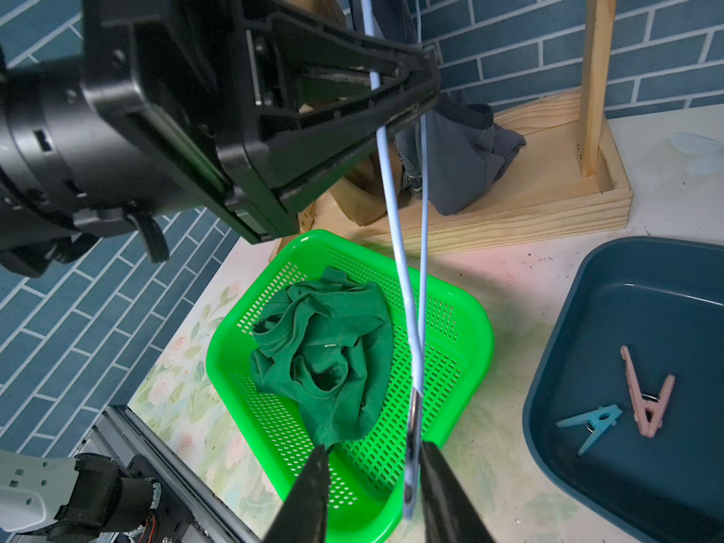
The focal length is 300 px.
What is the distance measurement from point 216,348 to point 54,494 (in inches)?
8.71

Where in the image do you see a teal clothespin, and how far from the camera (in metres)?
[591, 421], 0.284 metres

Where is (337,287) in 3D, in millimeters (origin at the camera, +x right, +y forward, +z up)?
(-38, 485, -25)

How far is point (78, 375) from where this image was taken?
0.639 metres

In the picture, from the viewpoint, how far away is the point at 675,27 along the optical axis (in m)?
0.393

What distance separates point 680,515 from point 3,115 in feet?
1.489

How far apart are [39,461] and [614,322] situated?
0.667 meters

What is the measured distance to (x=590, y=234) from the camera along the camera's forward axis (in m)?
0.395

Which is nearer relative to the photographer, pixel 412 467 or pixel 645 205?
pixel 412 467

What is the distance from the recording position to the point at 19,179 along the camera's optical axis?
4.27 inches

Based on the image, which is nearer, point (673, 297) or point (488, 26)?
point (673, 297)

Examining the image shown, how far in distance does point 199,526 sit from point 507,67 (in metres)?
0.814

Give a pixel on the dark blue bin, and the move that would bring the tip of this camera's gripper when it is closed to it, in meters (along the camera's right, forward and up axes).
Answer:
(539, 376), offset (0.159, 0.179, -0.036)

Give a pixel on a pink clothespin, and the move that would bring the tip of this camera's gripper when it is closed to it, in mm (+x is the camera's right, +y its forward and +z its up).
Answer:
[648,399], offset (269, 187, -59)

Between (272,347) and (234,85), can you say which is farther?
(272,347)

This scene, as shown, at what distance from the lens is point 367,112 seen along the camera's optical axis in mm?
110

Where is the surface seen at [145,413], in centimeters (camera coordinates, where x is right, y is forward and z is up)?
(-43.6, 61.2, -26.9)

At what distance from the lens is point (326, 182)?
12.9cm

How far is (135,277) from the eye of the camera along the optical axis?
0.705 metres

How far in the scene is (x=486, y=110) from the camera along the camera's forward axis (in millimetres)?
564
